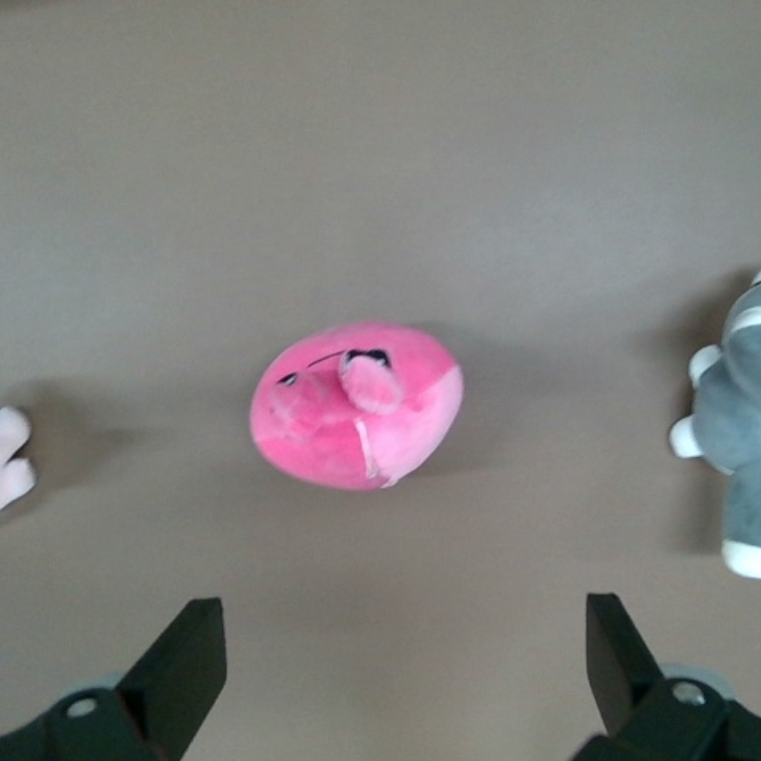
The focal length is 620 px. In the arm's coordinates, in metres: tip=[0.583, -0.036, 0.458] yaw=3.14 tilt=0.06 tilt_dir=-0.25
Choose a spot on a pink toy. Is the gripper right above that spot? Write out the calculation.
Pink toy: pixel (355, 405)
Spot straight below the gripper: (457, 406)
Gap right in the image: about -0.072 m
Gap up in the image: about 0.015 m
Image right, in the arm's axes = (cos(yaw), sin(yaw)) = (cos(3.14), sin(3.14)) = (-1.000, 0.002)
Image up, in the arm's axes = (-sin(yaw), cos(yaw)) = (-0.002, -1.000)
Move = gap right * image right + gap up * image up = -0.072 * (-1.000, 0.002) + 0.015 * (-0.002, -1.000) = (0.072, -0.015) m
Target = tip + move = (0.583, -0.036) + (0.072, -0.015) = (0.655, -0.051) m
Distance to move = sqrt(0.072^2 + (-0.015)^2) = 0.074 m
Lined up (within 0.02 m)? 0.074 >= 0.02, so no
